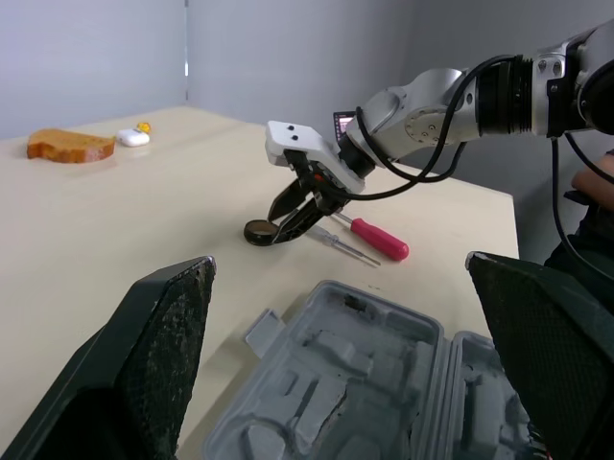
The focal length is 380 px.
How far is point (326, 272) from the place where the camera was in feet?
1.274

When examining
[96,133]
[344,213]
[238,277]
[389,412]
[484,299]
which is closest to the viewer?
[484,299]

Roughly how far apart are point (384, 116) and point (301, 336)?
0.662 ft

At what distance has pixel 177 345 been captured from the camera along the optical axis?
7.4 cm

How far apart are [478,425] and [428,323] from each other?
8.9cm

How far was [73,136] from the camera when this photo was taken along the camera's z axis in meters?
0.585

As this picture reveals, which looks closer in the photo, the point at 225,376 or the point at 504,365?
the point at 504,365

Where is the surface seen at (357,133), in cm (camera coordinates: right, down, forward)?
(4.2, -9.0, 35.2)

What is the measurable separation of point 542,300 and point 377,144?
0.953ft

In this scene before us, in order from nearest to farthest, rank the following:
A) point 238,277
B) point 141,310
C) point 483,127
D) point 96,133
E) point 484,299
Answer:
point 141,310
point 484,299
point 483,127
point 238,277
point 96,133

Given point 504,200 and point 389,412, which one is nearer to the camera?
point 389,412

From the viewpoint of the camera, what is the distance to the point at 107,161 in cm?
55.8

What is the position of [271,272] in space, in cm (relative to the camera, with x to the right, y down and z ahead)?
(-4.0, 4.2, 37.3)

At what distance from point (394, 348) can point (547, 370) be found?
0.242m

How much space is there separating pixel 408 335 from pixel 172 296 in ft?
0.909

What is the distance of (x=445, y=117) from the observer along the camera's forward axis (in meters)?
0.298

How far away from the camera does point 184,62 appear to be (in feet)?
3.070

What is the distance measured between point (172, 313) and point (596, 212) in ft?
3.950

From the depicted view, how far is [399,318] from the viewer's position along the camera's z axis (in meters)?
0.327

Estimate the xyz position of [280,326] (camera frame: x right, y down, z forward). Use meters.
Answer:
(-0.024, 0.073, 0.289)

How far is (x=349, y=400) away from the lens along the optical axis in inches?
9.96

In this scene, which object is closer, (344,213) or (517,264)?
(517,264)

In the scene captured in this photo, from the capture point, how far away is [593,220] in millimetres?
1001
